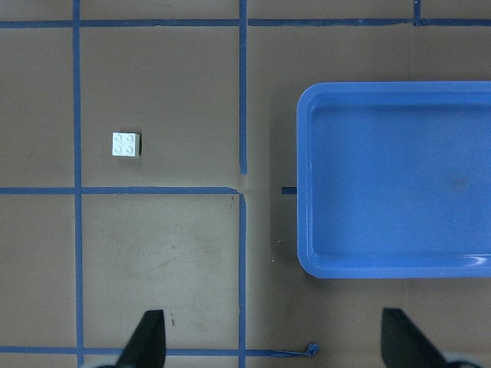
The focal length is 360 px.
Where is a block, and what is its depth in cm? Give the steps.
Position in the image: (125, 143)
Opposite edges: (113, 143), (139, 145)
Size in the image = √((139 − 113)² + (145 − 143)²) = 26 px
Actual size ≈ 3.6 cm
Distance = focal length × actual size / size in the image = 360 × 3.6 / 26 = 49.8 cm
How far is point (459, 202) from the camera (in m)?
0.511
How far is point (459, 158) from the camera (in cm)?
50.9
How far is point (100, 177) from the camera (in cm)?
52.1
